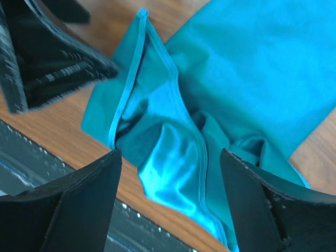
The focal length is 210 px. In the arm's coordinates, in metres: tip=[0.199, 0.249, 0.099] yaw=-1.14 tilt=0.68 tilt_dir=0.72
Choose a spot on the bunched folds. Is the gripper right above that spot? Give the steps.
Bunched folds: at (174, 152)
Spot straight below the gripper: (181, 138)
Gap right in the picture ≈ -0.008 m
Gap up in the picture ≈ -0.014 m
Picture right, in the arm's axes = (cos(yaw), sin(yaw)) = (cos(-1.14), sin(-1.14)) = (0.418, -0.909)
Picture up, in the arm's axes = (-sin(yaw), cos(yaw)) = (0.909, 0.418)
Move = gap right × picture right + gap up × picture up = -0.008 × (0.418, -0.909) + (-0.014) × (0.909, 0.418) = (-0.016, 0.001) m
New position = tip + move = (0.199, 0.249) + (-0.016, 0.001) = (0.183, 0.250) m
Distance to move = √((-0.016)² + 0.001²) = 0.016 m
Lined up (within 0.02 m)? 0.016 < 0.02, so yes
